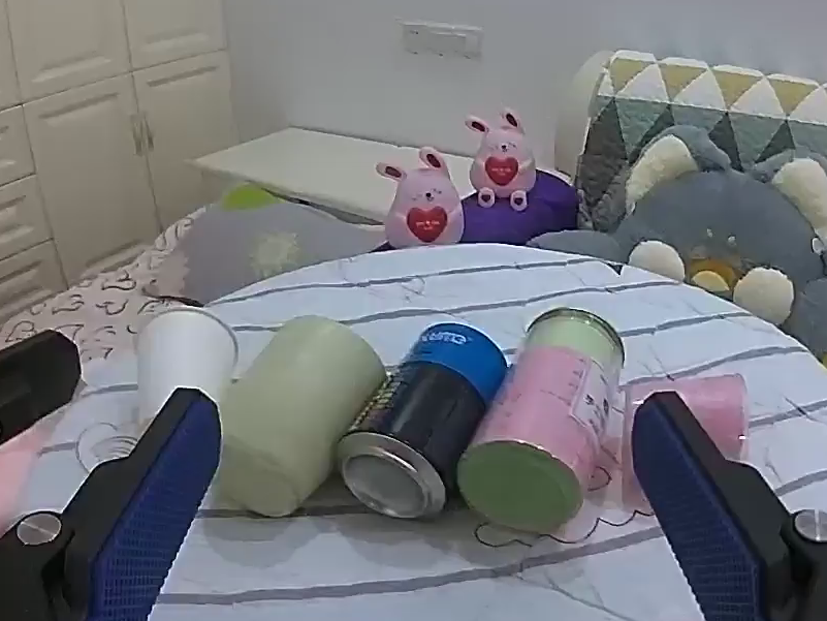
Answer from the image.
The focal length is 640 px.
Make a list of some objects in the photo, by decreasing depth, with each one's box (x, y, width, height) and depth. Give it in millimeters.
1. purple cushion: [462, 172, 115, 73]; 1105 mm
2. pink rabbit toy: [466, 111, 71, 100]; 1068 mm
3. pink rabbit toy: [377, 148, 87, 100]; 890 mm
4. white cup: [136, 306, 101, 124]; 373 mm
5. pale green cylinder: [216, 317, 170, 201]; 317 mm
6. pink cup: [621, 375, 125, 140]; 305 mm
7. black blue can: [338, 323, 170, 196]; 303 mm

